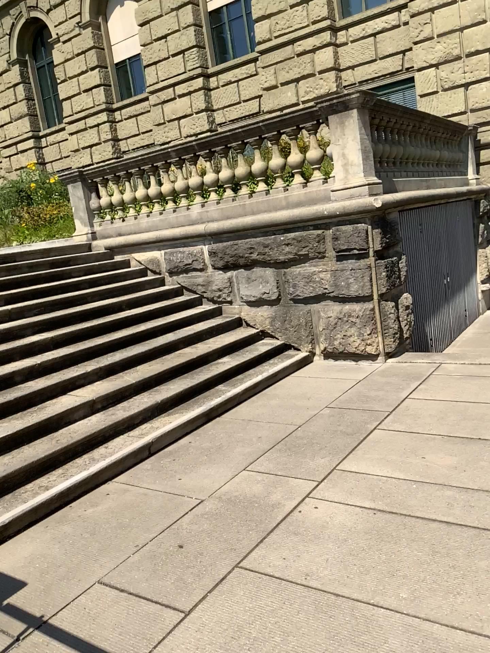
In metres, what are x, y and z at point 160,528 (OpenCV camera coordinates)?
(-0.48, 1.20, 3.12)

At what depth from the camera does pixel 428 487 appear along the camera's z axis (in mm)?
3197

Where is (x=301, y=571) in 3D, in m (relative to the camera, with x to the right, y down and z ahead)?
(0.27, 1.18, 2.55)

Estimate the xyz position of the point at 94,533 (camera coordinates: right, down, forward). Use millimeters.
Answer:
(-869, 1244, 3162)

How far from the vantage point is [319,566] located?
2.56 metres

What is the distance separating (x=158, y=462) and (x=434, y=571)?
7.20 ft

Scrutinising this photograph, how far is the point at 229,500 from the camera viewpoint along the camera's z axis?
3348 millimetres

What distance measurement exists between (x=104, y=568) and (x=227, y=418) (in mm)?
2201

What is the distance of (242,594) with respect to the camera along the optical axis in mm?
2436

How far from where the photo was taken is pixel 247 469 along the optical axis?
12.3 feet

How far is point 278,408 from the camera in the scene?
16.3ft

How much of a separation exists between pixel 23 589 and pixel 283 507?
1.43 m

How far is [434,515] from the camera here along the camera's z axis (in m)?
2.88

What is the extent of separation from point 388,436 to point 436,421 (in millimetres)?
476

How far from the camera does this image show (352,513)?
119 inches

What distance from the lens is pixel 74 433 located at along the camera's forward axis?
168 inches
